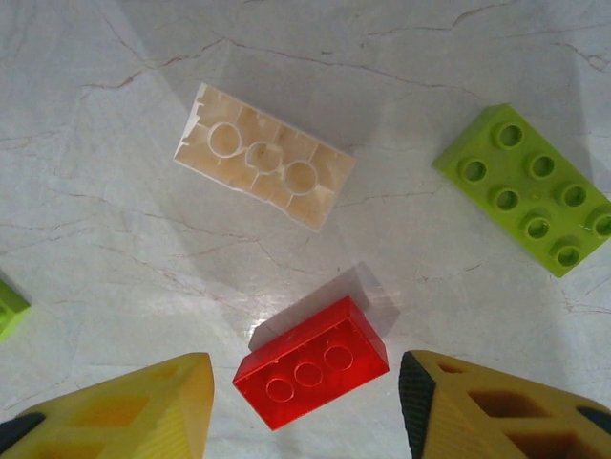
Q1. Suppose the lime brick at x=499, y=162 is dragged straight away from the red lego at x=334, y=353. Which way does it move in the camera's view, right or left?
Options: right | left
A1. right

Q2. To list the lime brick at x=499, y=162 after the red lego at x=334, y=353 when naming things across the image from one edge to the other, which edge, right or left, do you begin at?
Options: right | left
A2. left

